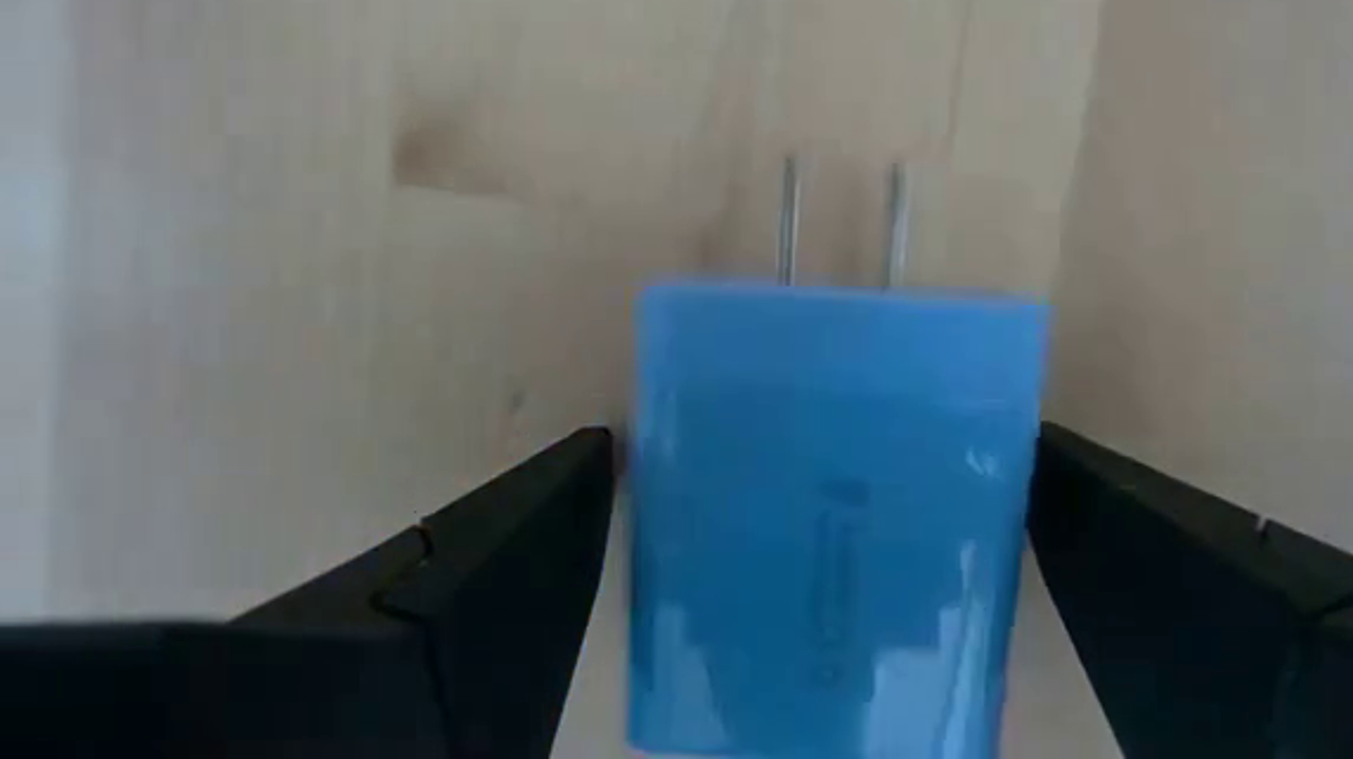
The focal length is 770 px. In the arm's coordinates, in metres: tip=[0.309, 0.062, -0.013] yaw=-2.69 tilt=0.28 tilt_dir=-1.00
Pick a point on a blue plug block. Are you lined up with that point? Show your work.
Blue plug block: pixel (833, 509)
Going straight down, the gripper lands at: (828, 461)
Offset right in the image ≈ 0.000 m
Offset up in the image ≈ -0.001 m
Image right, in the arm's axes = (cos(yaw), sin(yaw)) = (cos(-2.69), sin(-2.69)) = (-0.900, -0.436)
Image up, in the arm's axes = (-sin(yaw), cos(yaw)) = (0.436, -0.900)
Move = offset right · image right + offset up · image up = 0.000 · (-0.900, -0.436) + (-0.001) · (0.436, -0.900) = (0.000, 0.001) m
New position = tip + move = (0.309, 0.062) + (0.000, 0.001) = (0.309, 0.063) m
Distance to move = √(0.000² + 0.001²) = 0.001 m
Lined up (within 0.02 m)? 0.001 < 0.02, so yes
